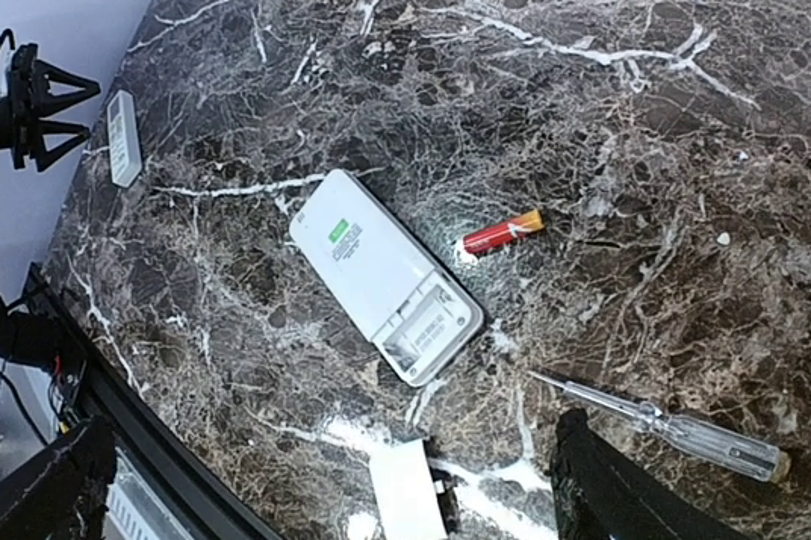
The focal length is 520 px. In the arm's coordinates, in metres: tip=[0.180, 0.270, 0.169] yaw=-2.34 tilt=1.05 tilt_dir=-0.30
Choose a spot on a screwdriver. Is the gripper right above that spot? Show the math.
Screwdriver: at (705, 440)
Going straight down, the gripper lands at: (550, 424)
Gap right in the image ~ 0.071 m
Gap up in the image ~ -0.017 m
Image right, in the arm's axes = (cos(yaw), sin(yaw)) = (cos(-2.34), sin(-2.34)) = (-0.696, -0.718)
Image up, in the arm's axes = (-sin(yaw), cos(yaw)) = (0.718, -0.696)
Move = gap right * image right + gap up * image up = 0.071 * (-0.696, -0.718) + (-0.017) * (0.718, -0.696) = (-0.062, -0.039) m
New position = tip + move = (0.180, 0.270) + (-0.062, -0.039) = (0.118, 0.231) m
Distance to move = sqrt((-0.062)**2 + (-0.039)**2) = 0.073 m
Lined up (within 0.02 m)? 0.073 >= 0.02, so no
